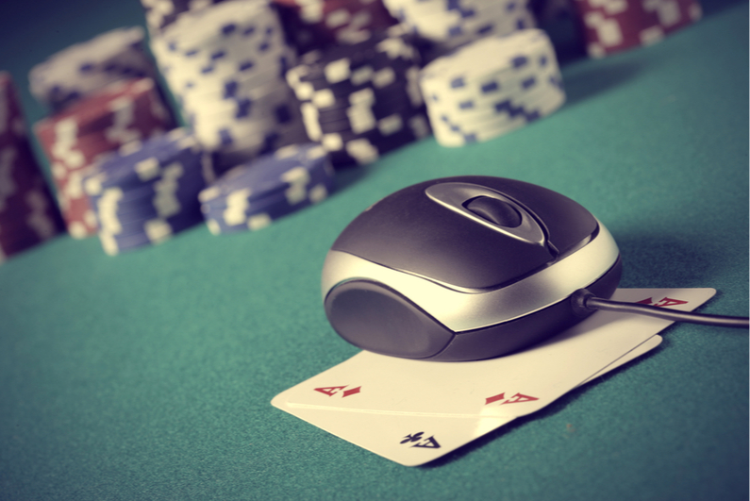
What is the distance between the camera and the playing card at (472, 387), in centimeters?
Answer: 22.0 cm
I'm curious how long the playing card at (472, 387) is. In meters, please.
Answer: 0.101 m
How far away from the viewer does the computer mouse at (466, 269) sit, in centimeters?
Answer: 21.5 cm
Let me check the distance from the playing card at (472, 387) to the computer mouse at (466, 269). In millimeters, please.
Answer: 27 mm
